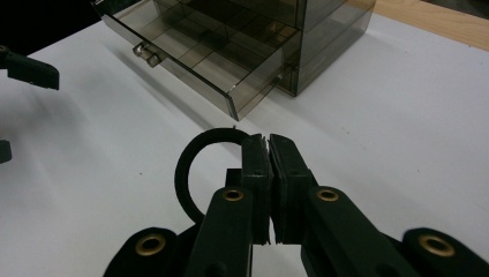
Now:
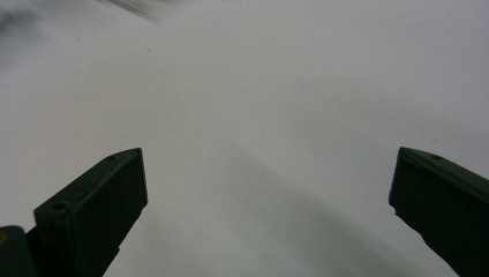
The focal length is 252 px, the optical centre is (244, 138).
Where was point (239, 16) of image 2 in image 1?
[368, 178]
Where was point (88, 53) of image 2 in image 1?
[158, 208]
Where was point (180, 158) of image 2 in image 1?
out of view
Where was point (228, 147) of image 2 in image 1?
out of view
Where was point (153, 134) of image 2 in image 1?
out of view
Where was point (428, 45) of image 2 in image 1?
out of view
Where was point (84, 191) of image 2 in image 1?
on the gripper
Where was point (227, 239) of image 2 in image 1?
out of view
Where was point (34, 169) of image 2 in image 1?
out of view
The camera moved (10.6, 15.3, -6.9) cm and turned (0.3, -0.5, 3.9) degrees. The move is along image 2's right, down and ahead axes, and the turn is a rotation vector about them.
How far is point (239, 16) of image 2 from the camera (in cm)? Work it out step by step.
Match in image 1: (368, 178)
Lens distortion: small
Corrected for the turn = (368, 178) rotated by (-0.3, 0.5, -3.9) degrees = (373, 171)
Disparity in y = 171 - 16 = 155 px
Pixels from centre = 171 - 138 = 33 px
Depth = (focal length * move down - pixels from centre * move ahead) / disparity = (252 * 15.3 - 33 * (-6.9)) / 155 = (3855.6 - (-227.7)) / 155 = 4083.3 / 155 = 26.3 cm
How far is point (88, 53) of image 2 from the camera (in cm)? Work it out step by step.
Match in image 1: (158, 208)
Lens distortion: small
Corrected for the turn = (158, 208) rotated by (-0.3, 0.5, -3.9) degrees = (165, 215)
Disparity in y = 215 - 53 = 162 px
Pixels from centre = 215 - 138 = 77 px
Depth = (focal length * move down - pixels from centre * move ahead) / disparity = (252 * 15.3 - 77 * (-6.9)) / 162 = (3855.6 - (-531.3)) / 162 = 4386.9 / 162 = 27.1 cm
